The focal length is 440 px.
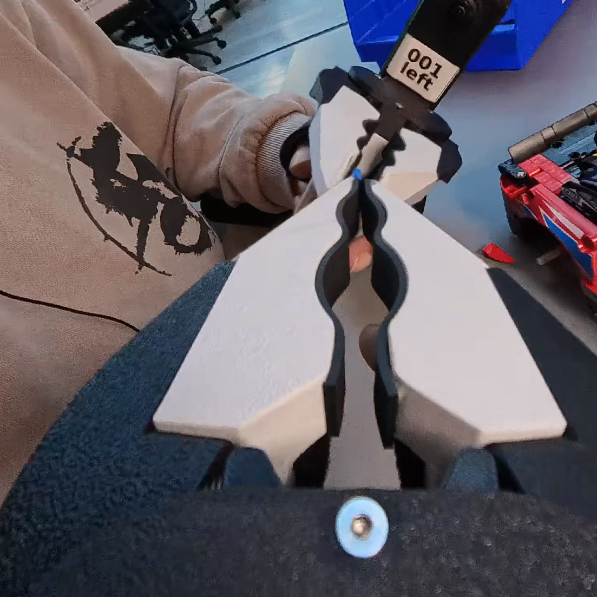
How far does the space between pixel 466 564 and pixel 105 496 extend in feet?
0.147

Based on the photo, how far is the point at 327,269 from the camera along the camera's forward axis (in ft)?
0.317

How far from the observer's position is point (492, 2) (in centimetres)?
19.7

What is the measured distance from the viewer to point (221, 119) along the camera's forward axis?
0.377m

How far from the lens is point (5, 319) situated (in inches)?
9.59

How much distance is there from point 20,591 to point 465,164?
359 mm

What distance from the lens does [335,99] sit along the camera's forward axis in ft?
0.646

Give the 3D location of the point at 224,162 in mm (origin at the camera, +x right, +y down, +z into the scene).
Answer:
(-60, -118, 365)

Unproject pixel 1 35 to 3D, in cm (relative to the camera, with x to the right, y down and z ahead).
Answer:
(-18.6, -17.0, 28.1)

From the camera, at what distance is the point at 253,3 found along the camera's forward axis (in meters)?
4.131

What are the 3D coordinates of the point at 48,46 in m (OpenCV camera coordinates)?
(-0.180, -0.187, 0.320)

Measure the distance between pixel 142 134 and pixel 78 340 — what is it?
204 millimetres

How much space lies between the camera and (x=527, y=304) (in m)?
0.081

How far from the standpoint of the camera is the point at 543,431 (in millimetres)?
63

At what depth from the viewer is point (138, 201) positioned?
0.330 m
